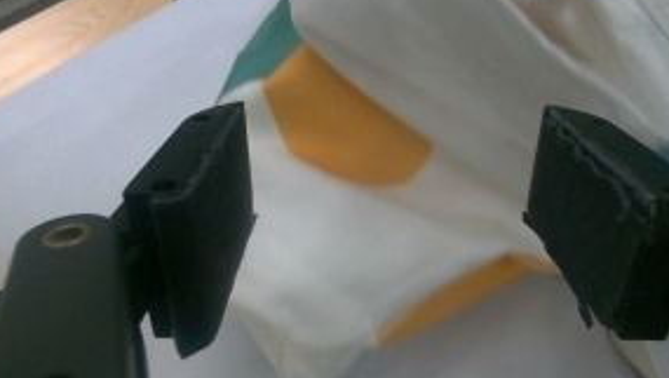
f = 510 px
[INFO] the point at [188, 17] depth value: 41.1cm
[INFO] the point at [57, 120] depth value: 34.6cm
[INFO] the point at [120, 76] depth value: 37.1cm
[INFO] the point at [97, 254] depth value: 7.4cm
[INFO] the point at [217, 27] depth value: 40.3cm
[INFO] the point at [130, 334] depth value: 6.3cm
